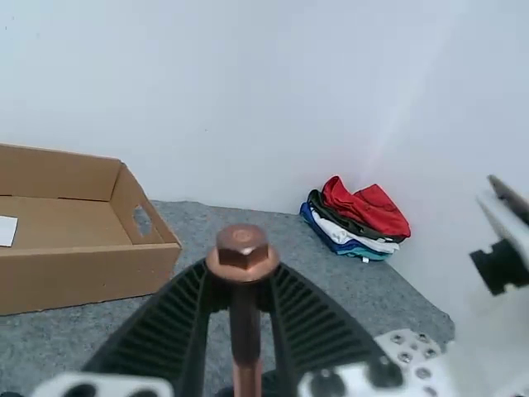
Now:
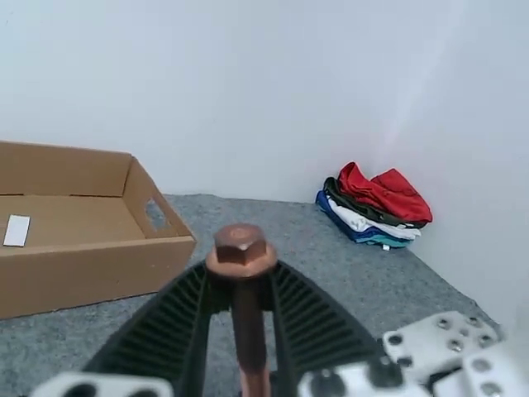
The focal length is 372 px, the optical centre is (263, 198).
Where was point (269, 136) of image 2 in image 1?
[256, 148]
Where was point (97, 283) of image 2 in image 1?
[84, 285]
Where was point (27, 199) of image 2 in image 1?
[15, 200]
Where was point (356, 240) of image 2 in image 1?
[337, 252]
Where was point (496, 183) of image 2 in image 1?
[471, 202]
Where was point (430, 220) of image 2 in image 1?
[408, 235]
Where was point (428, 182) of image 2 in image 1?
[407, 198]
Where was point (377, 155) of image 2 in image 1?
[360, 170]
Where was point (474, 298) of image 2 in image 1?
[447, 312]
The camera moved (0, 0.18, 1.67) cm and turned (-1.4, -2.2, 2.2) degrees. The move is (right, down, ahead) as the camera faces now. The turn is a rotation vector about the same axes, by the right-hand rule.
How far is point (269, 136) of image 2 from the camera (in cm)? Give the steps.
Same point in image 1: (256, 148)
Lens distortion: small
Without the rotation = (256, 148) rotated by (1.4, 2.2, -2.2) degrees = (268, 139)
Shift in y = 139 − 136 = 3 px, too small to triangulate
Estimated depth ≈ 61.8 cm
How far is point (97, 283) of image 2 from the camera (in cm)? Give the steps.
Same point in image 1: (84, 285)
Lens distortion: small
Without the rotation = (84, 285) rotated by (1.4, 2.2, -2.2) degrees = (105, 280)
Shift in x = 105 − 97 = 8 px, too small to triangulate
Estimated depth ≈ 33.1 cm
